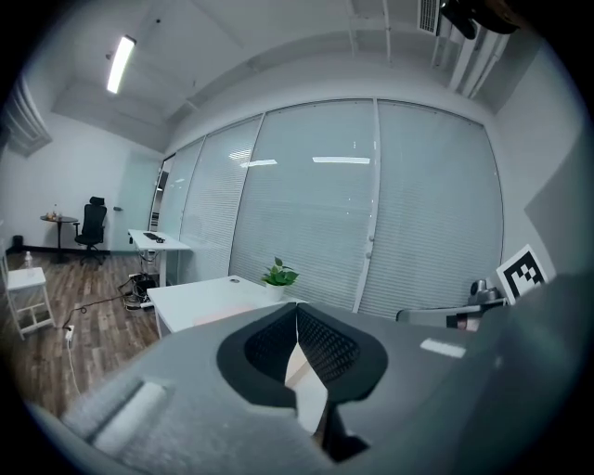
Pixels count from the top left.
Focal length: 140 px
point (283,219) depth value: 105.3 cm.
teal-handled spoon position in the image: Not in frame.
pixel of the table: (200,300)
